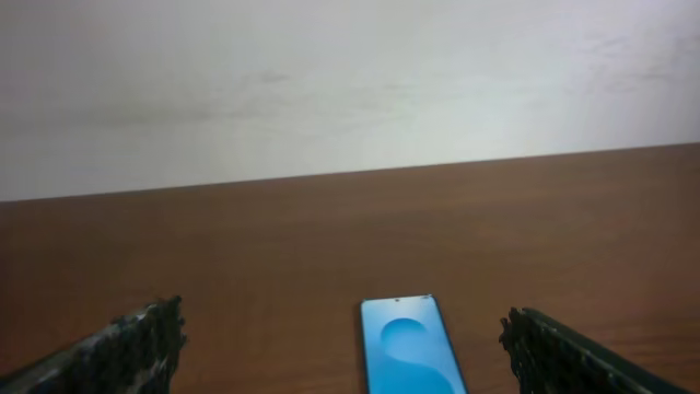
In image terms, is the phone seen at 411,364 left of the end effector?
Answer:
no
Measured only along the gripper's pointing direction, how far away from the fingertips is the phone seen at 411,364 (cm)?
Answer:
roughly 12.8 centimetres
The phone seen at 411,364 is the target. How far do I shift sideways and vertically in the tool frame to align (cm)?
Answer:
right: 5.0 centimetres / down: 17.7 centimetres
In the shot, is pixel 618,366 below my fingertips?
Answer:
yes
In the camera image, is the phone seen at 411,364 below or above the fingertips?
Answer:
below
